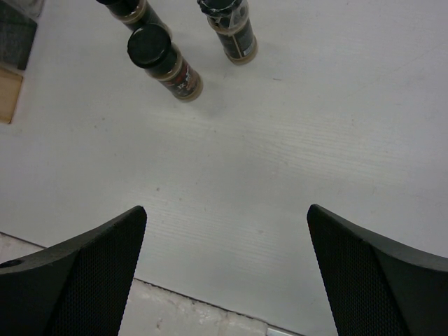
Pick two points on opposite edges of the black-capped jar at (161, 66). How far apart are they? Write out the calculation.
True size ~ 3.5 cm
Opposite edges: (150, 75), (180, 53)
Apparent size = sqrt((180 - 150)**2 + (75 - 53)**2) = 37 px
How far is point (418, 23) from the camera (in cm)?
28.9
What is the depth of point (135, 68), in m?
0.358
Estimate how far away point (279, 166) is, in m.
0.312
